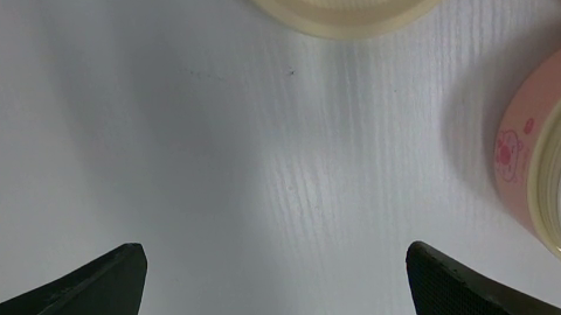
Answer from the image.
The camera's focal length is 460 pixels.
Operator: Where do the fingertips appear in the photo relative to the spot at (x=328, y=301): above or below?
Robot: Above
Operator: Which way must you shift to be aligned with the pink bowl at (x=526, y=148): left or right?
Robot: Right
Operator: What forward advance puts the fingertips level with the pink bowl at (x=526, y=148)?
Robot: 6 centimeters
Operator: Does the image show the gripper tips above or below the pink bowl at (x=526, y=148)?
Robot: Below
